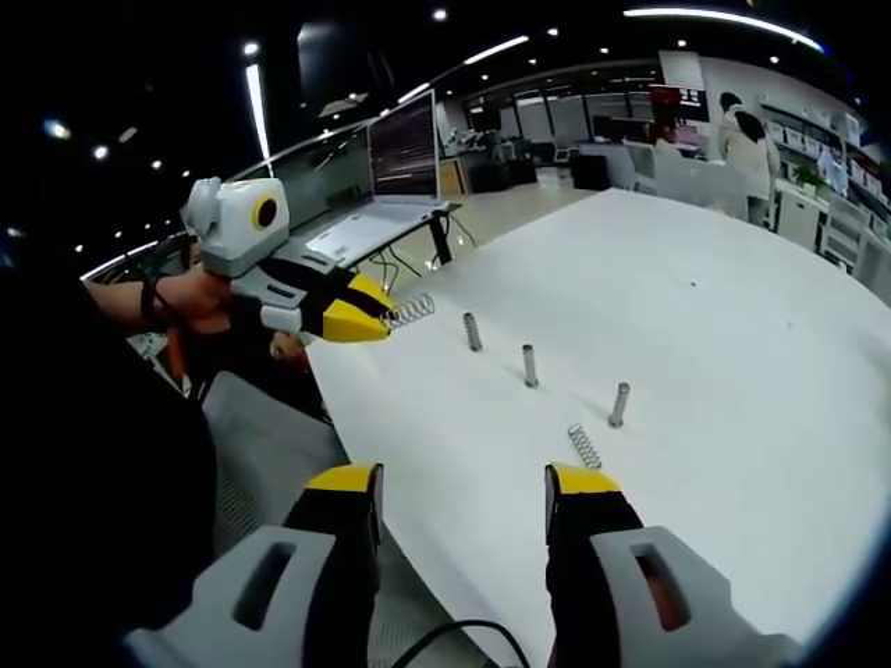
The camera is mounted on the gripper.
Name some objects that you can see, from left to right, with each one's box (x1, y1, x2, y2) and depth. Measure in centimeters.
gray mesh chair: [202, 372, 348, 554]; 24.1 cm
white desk: [301, 202, 458, 267]; 57.0 cm
computer monitor: [368, 92, 440, 203]; 53.8 cm
metal bolt: [464, 312, 482, 352]; 39.1 cm
computer monitor: [471, 107, 501, 132]; 419.5 cm
metal bolt: [522, 344, 539, 388]; 33.4 cm
metal bolt: [608, 383, 631, 429]; 26.1 cm
gray mesh chair: [625, 142, 659, 195]; 159.3 cm

